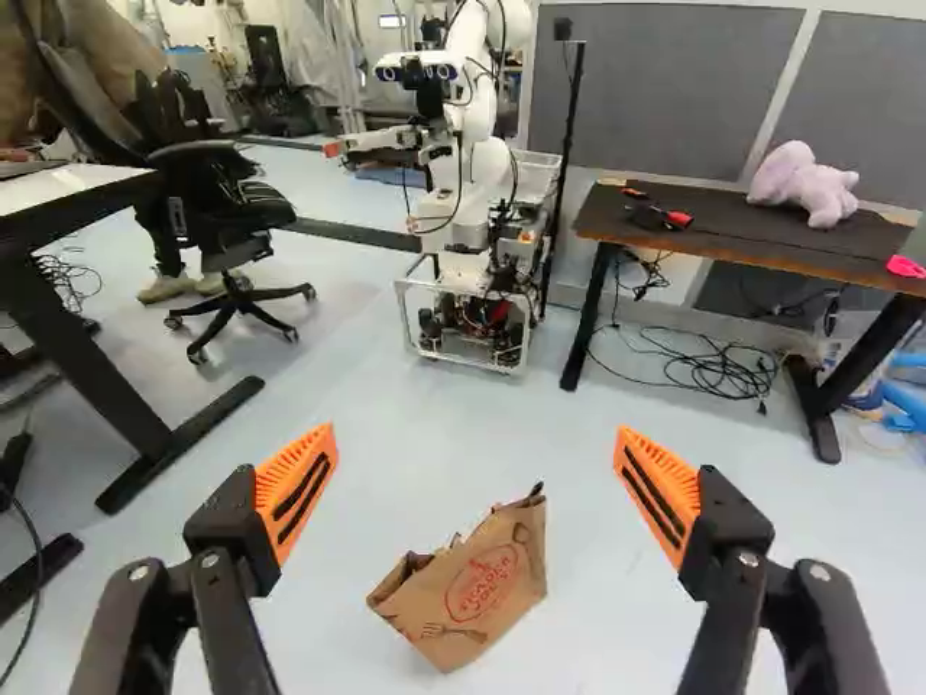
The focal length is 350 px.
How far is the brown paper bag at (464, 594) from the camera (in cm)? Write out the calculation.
Physical size ≈ 32.5 cm
Endpoints: (399, 632), (544, 548)
Apparent size = √((544 - 399)² + (632 - 548)²) = 168 px
Distance from the camera = focal length × physical size / apparent size = 350 × 32.5 / 168 = 67.7 cm
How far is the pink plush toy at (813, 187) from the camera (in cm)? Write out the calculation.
Physical size ≈ 29.8 cm
Endpoints: (758, 165), (856, 204)
Apparent size = √((856 - 758)² + (204 - 165)²) = 105 px
Distance from the camera = focal length × physical size / apparent size = 350 × 29.8 / 105 = 99.3 cm
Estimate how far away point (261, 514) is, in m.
0.12
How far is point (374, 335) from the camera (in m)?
1.63
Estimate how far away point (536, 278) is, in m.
1.28
